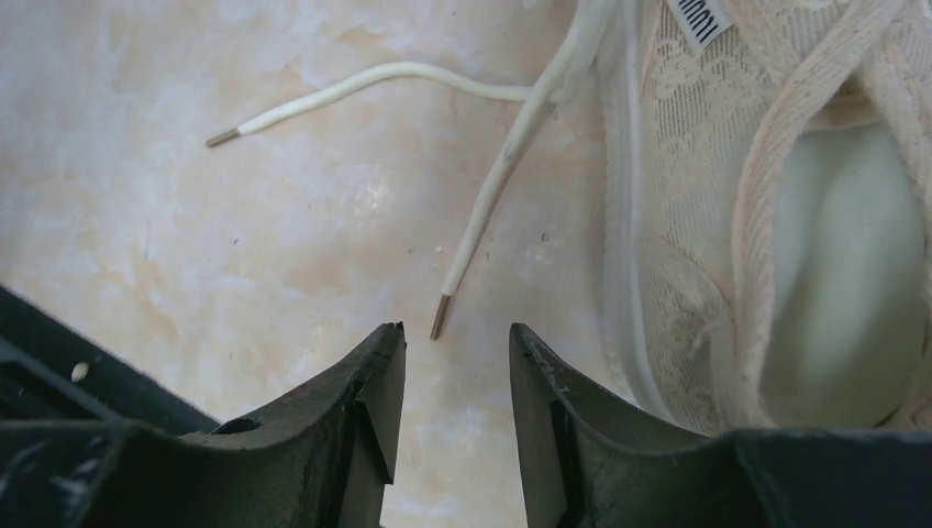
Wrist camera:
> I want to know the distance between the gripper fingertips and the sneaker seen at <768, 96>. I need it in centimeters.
10.1 centimeters
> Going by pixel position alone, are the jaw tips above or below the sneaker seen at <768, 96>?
below
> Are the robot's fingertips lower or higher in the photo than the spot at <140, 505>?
higher
